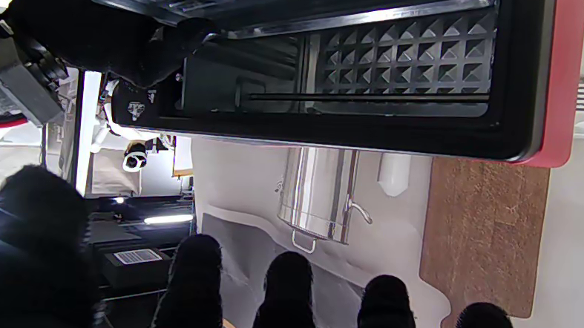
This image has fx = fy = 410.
**Along the viewing direction, how far away is the point at (305, 176)? A rough figure will do. Tell me briefly.**
I'd say 78 centimetres.

**When you look at this photo, can you tell me which of the two, the point at (384, 156) or the point at (207, 211), is positioned farther away from the camera that took it? Tell me briefly.**
The point at (207, 211) is more distant.

**What's the range from the camera to the point at (481, 289)? A rough figure will do. Tell me briefly.**
Roughly 52 centimetres.

